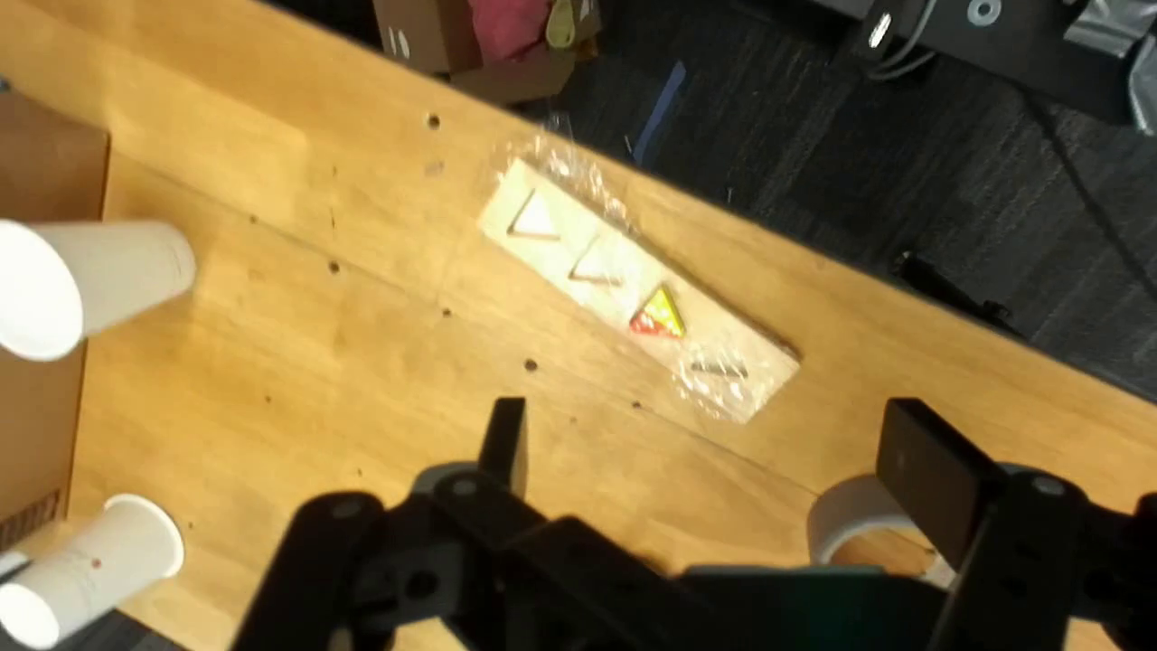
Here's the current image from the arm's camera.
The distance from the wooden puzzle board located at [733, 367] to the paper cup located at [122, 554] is 0.519 metres.
